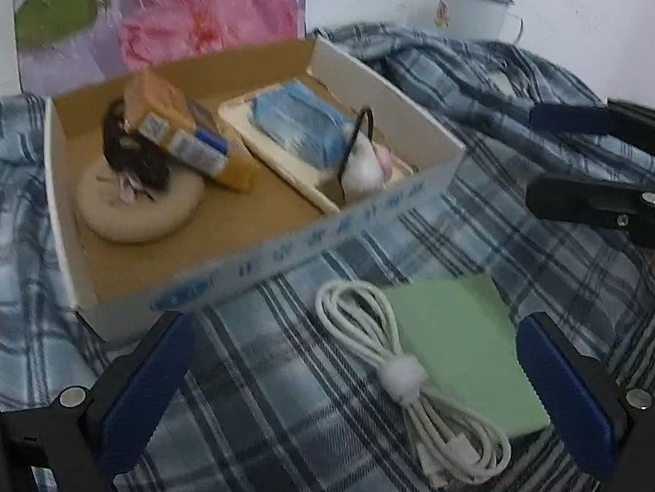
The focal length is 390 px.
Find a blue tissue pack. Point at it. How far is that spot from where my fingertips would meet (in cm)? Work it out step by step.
Where the fingertips would meet: pixel (355, 303), depth ~ 13.1 cm
Blue tissue pack: pixel (297, 126), depth ~ 25.9 cm
Ahead = object depth - fingertip depth = 25.9 - 13.1 = 12.8 cm
Right of the fingertips ~ -4.0 cm
Down from the fingertips ~ -8.5 cm
Distance = sqrt(ahead**2 + right**2 + down**2) = sqrt(12.8**2 + (-4.0)**2 + (-8.5)**2) = 15.9 cm
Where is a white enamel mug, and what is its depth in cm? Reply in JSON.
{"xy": [474, 9], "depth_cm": 45.3}
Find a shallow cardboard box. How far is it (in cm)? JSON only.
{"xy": [269, 256], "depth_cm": 18.1}
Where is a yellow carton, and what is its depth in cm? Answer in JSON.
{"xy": [196, 133], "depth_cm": 19.4}
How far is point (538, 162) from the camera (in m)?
0.32
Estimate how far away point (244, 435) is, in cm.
13.8
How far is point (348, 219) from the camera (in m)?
0.20
